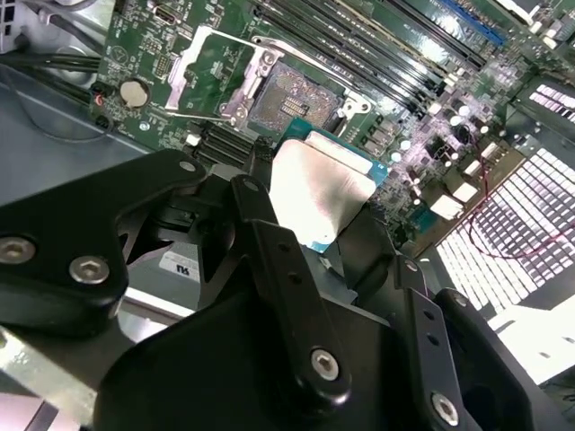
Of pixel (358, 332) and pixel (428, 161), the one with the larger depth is pixel (428, 161).
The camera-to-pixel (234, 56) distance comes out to 0.259 metres.
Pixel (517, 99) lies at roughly 0.269 metres from the camera.
